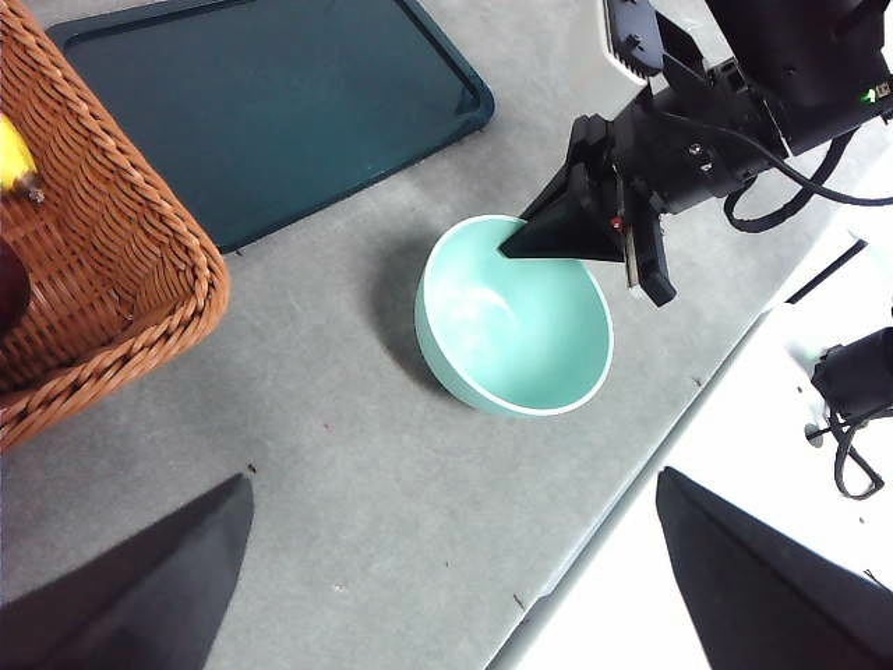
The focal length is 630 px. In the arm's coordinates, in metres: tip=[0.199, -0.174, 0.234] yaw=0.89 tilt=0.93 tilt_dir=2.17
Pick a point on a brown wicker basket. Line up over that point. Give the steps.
Brown wicker basket: pixel (129, 275)
Spot straight below the gripper: (296, 612)
Error right in the picture ≈ -0.101 m
Error up in the picture ≈ 0.141 m
Picture right, in the arm's axes = (cos(yaw), sin(yaw)) = (cos(0.89), sin(0.89)) = (0.629, 0.777)
Picture up, in the arm's axes = (-sin(yaw), cos(yaw)) = (-0.777, 0.629)
Move = error right × picture right + error up × picture up = -0.101 × (0.629, 0.777) + 0.141 × (-0.777, 0.629) = (-0.173, 0.010) m
New position = tip + move = (0.199, -0.174) + (-0.173, 0.010) = (0.026, -0.164) m
Distance to move = √((-0.173)² + 0.010²) = 0.173 m
Lined up to begin with (within 0.02 m)? 0.173 ≥ 0.02, so no
